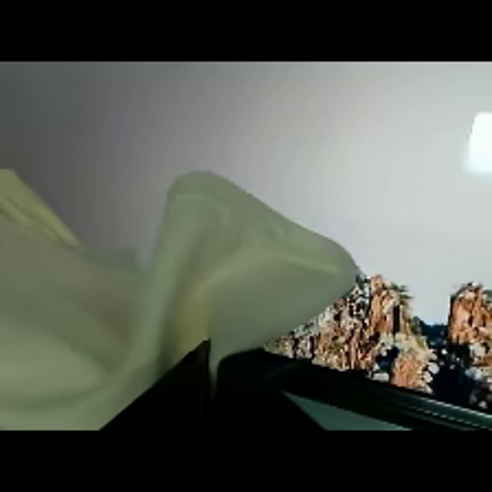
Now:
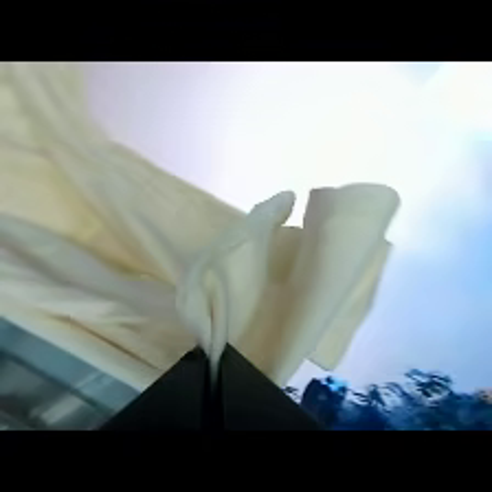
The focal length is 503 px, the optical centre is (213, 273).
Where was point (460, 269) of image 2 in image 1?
out of view
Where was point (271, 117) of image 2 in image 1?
[301, 133]
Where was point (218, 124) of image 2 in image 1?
[260, 150]
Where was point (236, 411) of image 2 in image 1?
on the gripper
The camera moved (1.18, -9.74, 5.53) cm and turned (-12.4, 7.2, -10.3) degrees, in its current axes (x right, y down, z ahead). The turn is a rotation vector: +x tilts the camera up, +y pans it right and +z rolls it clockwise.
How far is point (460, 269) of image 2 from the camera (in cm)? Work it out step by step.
Same point in image 1: out of view, so can't triangulate
Depth by eye ≈ 36.0 cm
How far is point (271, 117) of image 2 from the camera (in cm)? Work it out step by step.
Same point in image 1: (301, 133)
Lens distortion: small
Without the rotation = (301, 133) rotated by (12.4, -7.2, 10.3) degrees = (277, 25)
Disparity in y = 25 - 117 = -92 px
Pixels from centre = 25 - 273 = -248 px
Depth = (focal length × move down - pixels from centre × move ahead) / disparity = (503 × (-9.74) - (-248) × 5.53) / (-92) = (-4899.22 - (-1371.44)) / (-92) = -3527.78 / (-92) = 38.3 cm
